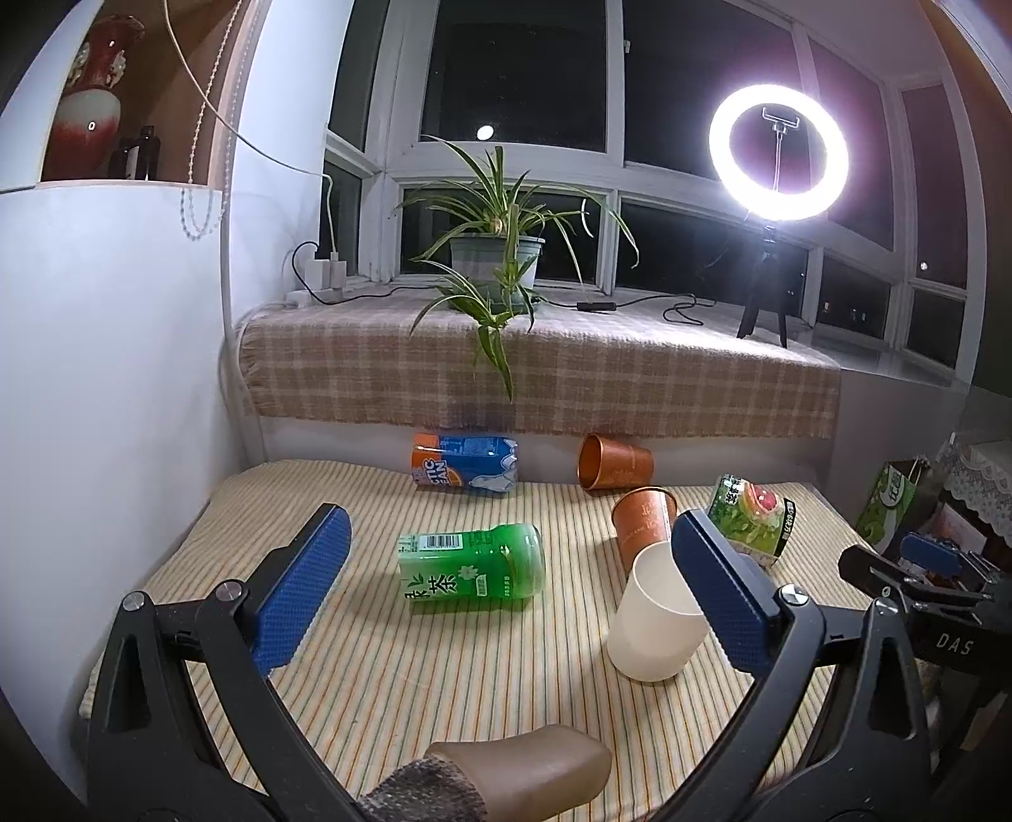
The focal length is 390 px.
how wide the blue-orange bottle at <465, 465> is? (Unit: inches)
=> It's about 2.5 in across.
Okay, and how long is the blue-orange bottle at <465, 465>? (Unit: inches)
=> It's 4.9 in long.
Which is closest to the camera between the blue-orange bottle at <465, 465> and the orange paper cup at <639, 521>?
=> It looks like the orange paper cup is nearer.
I'm trying to figure out if the striped tablecloth at <442, 670> or the cream plastic cup at <654, 613> is closer to the camera. Which?
=> The cream plastic cup is nearer the lens.
Which is closer to the camera if you compare the plaid-covered sill at <538, 367> and the green tea bottle at <471, 569>?
=> Closer: the green tea bottle
